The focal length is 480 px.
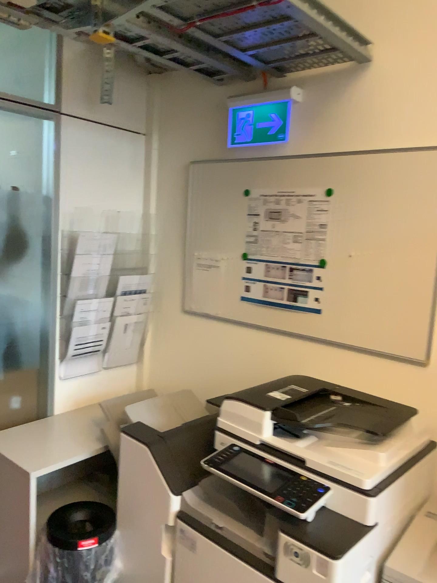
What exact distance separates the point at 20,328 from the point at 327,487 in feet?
5.04

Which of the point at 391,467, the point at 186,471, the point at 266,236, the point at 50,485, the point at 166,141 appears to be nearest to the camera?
the point at 391,467

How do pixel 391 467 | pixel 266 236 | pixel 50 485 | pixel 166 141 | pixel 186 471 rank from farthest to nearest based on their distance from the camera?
1. pixel 166 141
2. pixel 50 485
3. pixel 266 236
4. pixel 186 471
5. pixel 391 467

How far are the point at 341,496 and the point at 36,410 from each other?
155 cm

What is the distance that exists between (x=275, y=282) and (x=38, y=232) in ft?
3.62

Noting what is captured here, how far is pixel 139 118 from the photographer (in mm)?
2465

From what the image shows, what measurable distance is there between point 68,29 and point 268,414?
1.44 meters

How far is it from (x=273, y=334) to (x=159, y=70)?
1.44 metres

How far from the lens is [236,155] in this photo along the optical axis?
2176 mm

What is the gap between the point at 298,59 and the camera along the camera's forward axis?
1836mm

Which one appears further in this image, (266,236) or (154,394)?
(154,394)

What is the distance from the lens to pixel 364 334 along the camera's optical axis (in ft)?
6.01

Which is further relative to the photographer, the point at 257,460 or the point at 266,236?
the point at 266,236

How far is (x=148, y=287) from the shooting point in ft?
8.48

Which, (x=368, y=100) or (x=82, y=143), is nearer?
(x=368, y=100)

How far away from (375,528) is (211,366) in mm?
1116

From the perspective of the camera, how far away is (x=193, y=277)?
2375 mm

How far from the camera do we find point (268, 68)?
1932 mm

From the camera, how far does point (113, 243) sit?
2463 mm

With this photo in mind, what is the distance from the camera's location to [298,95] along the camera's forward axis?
6.48ft

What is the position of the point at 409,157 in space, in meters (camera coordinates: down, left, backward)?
(-0.44, -0.67, -1.68)

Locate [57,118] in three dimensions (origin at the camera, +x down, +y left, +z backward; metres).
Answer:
(-0.75, 0.73, -2.18)

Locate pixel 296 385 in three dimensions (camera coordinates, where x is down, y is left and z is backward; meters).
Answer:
(0.37, -0.29, -1.81)
